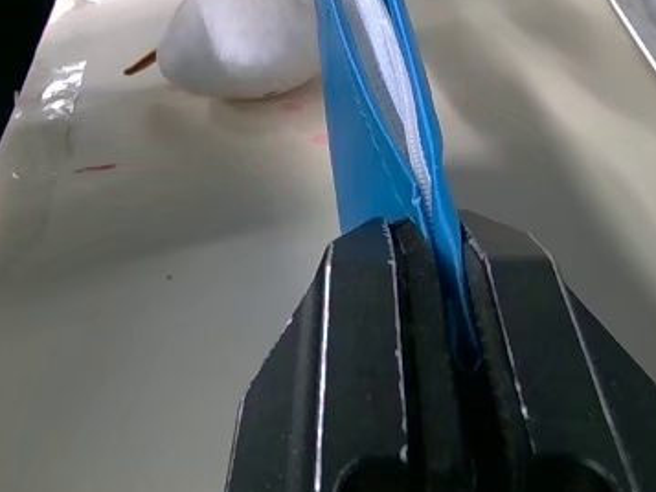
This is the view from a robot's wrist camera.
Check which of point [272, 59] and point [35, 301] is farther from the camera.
point [272, 59]
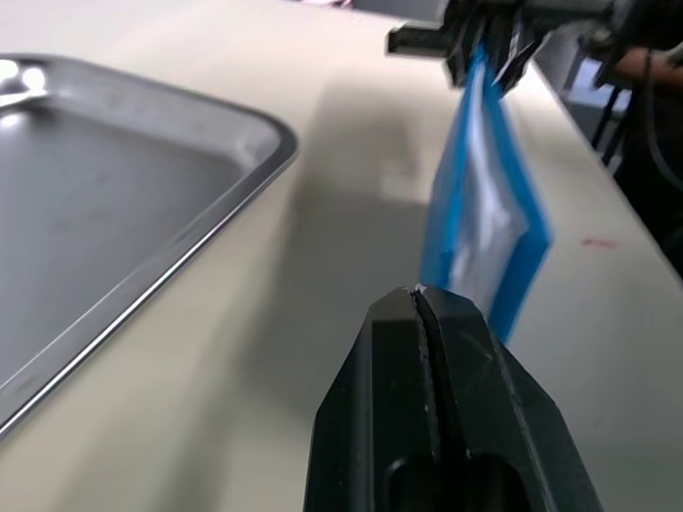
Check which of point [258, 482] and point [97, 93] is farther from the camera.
point [97, 93]
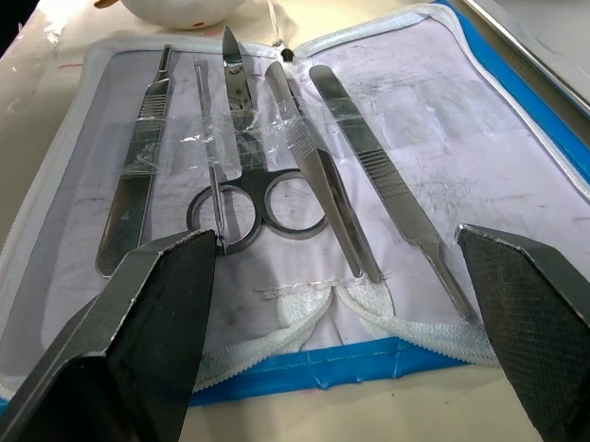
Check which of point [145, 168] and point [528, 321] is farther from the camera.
point [145, 168]
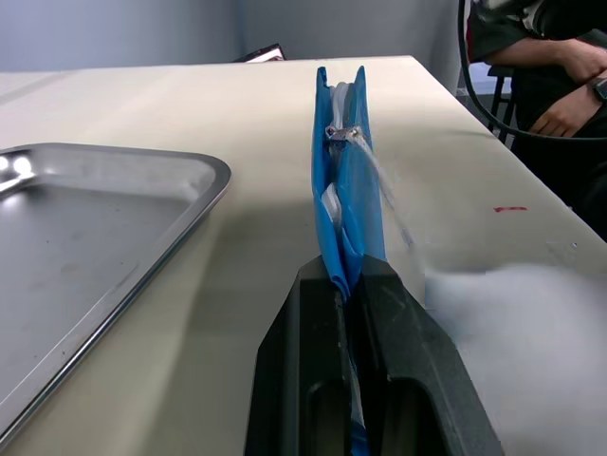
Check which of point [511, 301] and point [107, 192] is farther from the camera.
point [107, 192]
